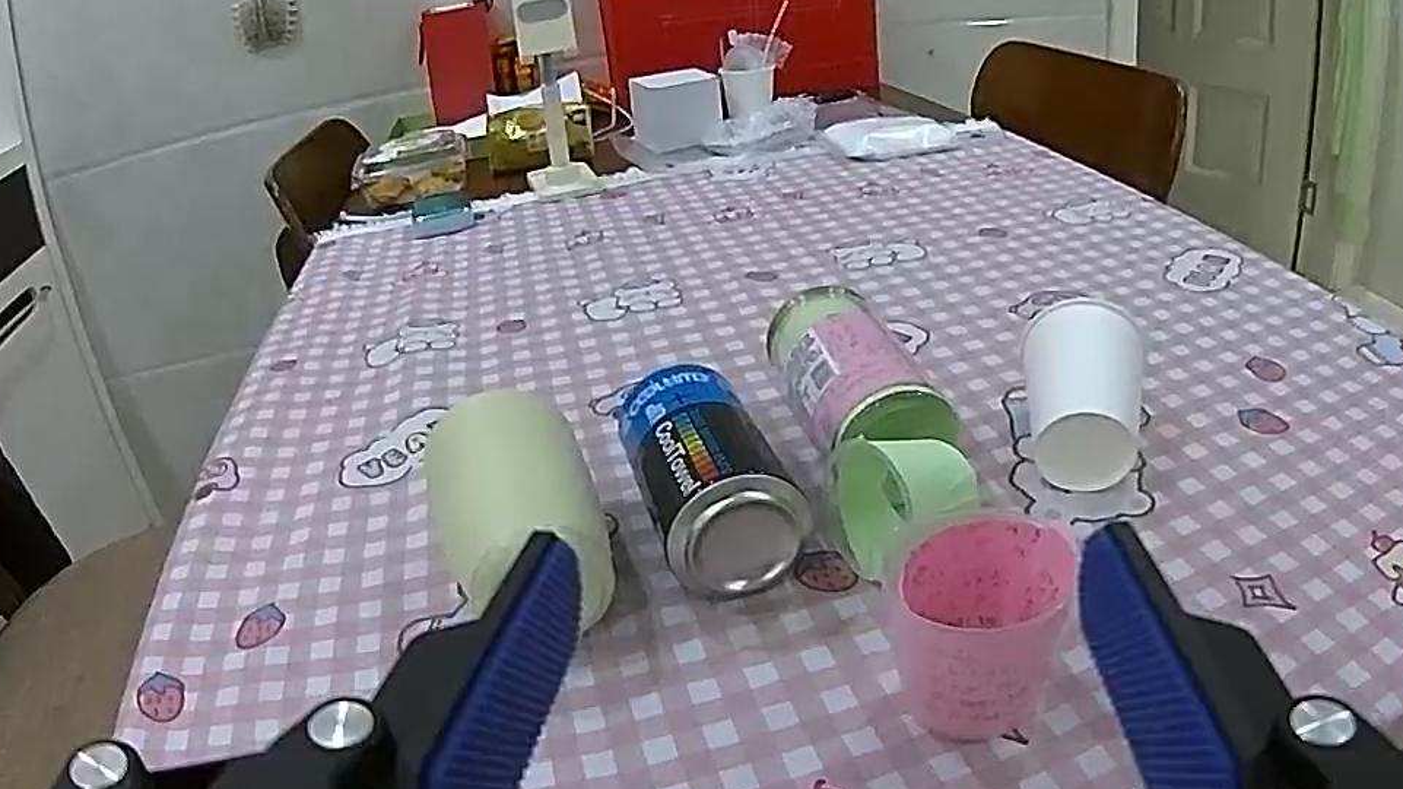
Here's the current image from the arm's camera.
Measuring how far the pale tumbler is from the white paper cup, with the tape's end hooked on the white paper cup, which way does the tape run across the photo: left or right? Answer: left
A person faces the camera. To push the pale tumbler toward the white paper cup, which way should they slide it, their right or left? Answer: left
